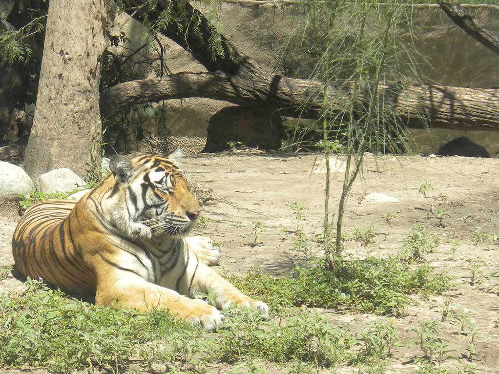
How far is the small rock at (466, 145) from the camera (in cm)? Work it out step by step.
Endpoints: (436, 152), (489, 154)
True span ~ 34.5 cm
Span in pixels = sqrt((489 - 436)**2 + (154 - 152)**2) = 53 px
Focal length ~ 2260 px
Depth = focal length * true span / span in pixels = 2260 * 34.5 / 53 = 1471.1 cm
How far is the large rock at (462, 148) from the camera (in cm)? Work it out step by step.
Endpoints: (435, 154), (490, 156)
True span ~ 35.3 cm
Span in pixels = sqrt((490 - 435)**2 + (156 - 154)**2) = 55 px
Depth = focal length * true span / span in pixels = 2260 * 35.3 / 55 = 1450.5 cm
